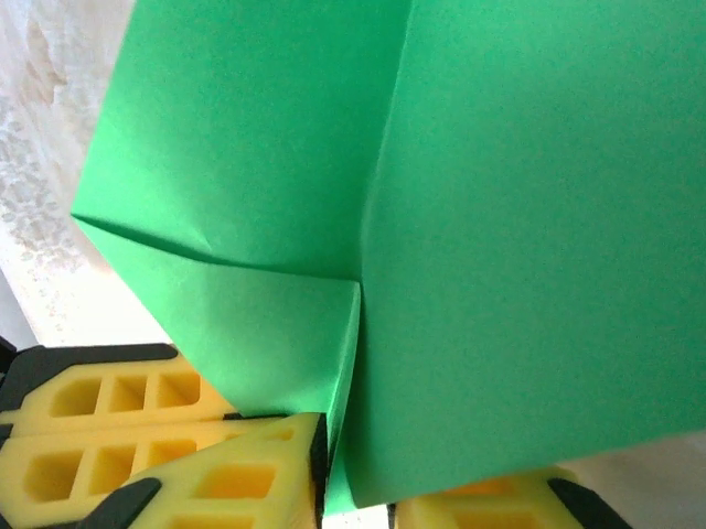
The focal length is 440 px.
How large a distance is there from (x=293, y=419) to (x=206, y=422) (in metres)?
0.03

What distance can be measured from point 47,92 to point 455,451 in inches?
8.72

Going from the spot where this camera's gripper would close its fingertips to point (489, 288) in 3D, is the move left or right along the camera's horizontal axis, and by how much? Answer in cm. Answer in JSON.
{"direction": "right", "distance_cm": 1.7}

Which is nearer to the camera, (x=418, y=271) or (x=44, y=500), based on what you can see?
(x=418, y=271)

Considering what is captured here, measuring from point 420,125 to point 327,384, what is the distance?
2.36 inches

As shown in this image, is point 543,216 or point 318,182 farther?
point 318,182

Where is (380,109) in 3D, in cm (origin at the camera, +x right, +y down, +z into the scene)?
(0.4, -2.6, 7.0)

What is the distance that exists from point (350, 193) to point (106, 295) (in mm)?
235

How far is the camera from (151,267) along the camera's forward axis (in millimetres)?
73

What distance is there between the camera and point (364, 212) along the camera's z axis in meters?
0.08

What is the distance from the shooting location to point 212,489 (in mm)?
67

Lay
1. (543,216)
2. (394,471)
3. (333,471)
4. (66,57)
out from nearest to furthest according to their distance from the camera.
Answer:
(543,216) < (394,471) < (333,471) < (66,57)

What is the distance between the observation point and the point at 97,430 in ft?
0.33

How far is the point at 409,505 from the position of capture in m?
0.06

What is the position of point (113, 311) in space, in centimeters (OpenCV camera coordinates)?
(-14.3, 2.5, 25.7)

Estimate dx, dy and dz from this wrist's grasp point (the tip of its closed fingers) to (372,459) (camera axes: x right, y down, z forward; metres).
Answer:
(0.003, -0.001, -0.015)

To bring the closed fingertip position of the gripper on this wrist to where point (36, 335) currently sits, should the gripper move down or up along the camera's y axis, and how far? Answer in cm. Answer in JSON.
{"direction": "down", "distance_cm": 5.9}

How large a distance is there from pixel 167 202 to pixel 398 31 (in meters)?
0.04

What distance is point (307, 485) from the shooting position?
67mm

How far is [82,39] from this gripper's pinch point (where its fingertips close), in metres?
0.15

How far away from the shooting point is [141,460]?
9.5 centimetres

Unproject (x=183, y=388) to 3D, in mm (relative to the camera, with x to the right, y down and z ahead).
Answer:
(-46, 32, 117)

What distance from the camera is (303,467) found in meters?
0.07

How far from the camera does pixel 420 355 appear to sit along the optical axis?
0.07 meters

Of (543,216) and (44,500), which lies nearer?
(543,216)

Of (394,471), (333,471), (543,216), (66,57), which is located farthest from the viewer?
(66,57)

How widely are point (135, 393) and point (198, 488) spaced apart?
6.2 cm
